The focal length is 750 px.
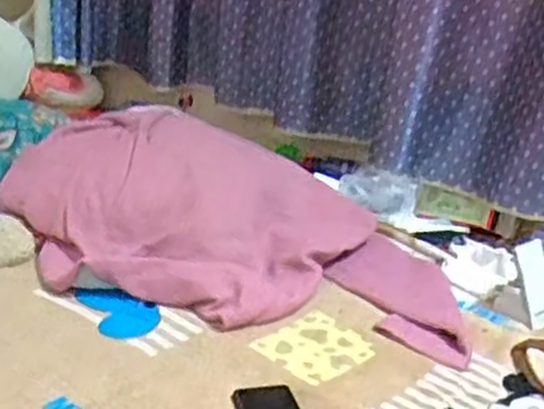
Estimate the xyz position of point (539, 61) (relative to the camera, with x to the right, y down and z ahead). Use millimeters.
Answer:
(478, -254, 1409)

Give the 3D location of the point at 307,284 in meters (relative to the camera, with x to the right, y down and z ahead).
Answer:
(0.055, 0.124, 1.166)

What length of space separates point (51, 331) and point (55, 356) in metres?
0.072

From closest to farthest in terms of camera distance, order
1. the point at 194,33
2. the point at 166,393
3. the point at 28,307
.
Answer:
the point at 166,393
the point at 28,307
the point at 194,33

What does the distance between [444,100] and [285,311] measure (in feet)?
1.772

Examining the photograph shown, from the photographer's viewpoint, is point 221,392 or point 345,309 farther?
point 345,309

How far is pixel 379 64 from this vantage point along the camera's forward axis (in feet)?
5.034

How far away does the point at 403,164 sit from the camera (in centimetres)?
148.5

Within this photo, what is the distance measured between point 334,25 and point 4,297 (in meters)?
0.860

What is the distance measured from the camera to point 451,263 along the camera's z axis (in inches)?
51.89

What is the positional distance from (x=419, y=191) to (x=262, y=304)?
549 mm

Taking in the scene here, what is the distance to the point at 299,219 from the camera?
4.413ft

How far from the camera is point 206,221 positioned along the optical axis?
1.242 meters

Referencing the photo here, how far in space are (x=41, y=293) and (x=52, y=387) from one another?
0.235m

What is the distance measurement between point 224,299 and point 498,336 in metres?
0.412

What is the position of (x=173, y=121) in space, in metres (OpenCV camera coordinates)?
(-0.184, -0.154, 1.393)

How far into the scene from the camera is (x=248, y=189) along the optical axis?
1.316 m

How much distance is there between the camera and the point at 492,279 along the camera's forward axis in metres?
1.278

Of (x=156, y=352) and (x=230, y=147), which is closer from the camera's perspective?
(x=156, y=352)

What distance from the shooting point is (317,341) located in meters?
1.052

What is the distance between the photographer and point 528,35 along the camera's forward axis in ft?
4.630

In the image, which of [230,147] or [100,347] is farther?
[230,147]

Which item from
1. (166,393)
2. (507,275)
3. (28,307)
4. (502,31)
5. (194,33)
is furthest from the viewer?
(194,33)
